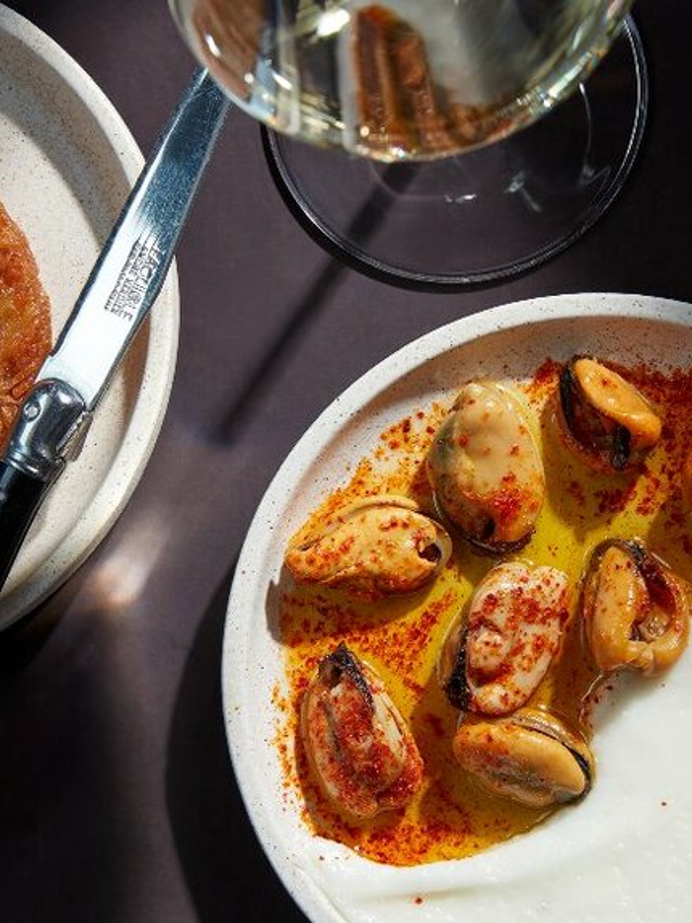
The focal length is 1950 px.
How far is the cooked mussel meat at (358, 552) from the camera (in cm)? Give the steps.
Opposite edges: (288, 549), (452, 548)
Physical size ~ 3.9 cm
Apparent size = sqrt((452 - 288)**2 + (549 - 548)**2) = 164 px
Distance = focal length * physical size / apparent size = 1950 * 3.9 / 164 = 46.4 cm
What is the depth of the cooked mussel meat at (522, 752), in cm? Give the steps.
Opposite edges: (454, 732), (593, 778)
Physical size ~ 3.4 cm
Apparent size = sqrt((593 - 454)**2 + (778 - 732)**2) = 146 px
Distance = focal length * physical size / apparent size = 1950 * 3.4 / 146 = 45.4 cm
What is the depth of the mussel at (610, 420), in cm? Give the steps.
Opposite edges: (561, 368), (653, 449)
Physical size ~ 2.9 cm
Apparent size = sqrt((653 - 561)**2 + (449 - 368)**2) = 123 px
Distance = focal length * physical size / apparent size = 1950 * 2.9 / 123 = 46.0 cm
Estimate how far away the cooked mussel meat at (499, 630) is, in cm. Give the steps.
Opposite edges: (534, 563), (479, 715)
Physical size ~ 3.8 cm
Apparent size = sqrt((534 - 479)**2 + (715 - 563)**2) = 162 px
Distance = focal length * physical size / apparent size = 1950 * 3.8 / 162 = 45.7 cm
